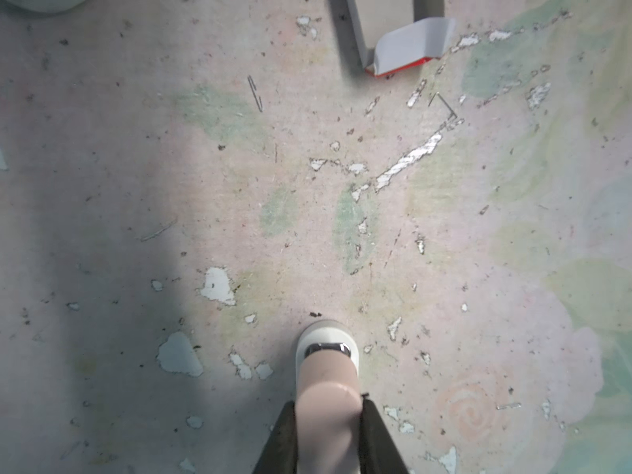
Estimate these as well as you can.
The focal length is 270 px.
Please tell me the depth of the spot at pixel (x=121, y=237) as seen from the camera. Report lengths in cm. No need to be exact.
approx. 11 centimetres
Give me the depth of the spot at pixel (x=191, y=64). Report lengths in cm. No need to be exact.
approx. 11 centimetres
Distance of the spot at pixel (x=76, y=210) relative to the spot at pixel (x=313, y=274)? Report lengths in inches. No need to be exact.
approx. 4 inches
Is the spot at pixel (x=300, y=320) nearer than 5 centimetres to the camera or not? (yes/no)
no
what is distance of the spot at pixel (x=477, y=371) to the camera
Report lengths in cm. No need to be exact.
approx. 12 centimetres
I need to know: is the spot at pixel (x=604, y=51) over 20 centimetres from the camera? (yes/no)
no
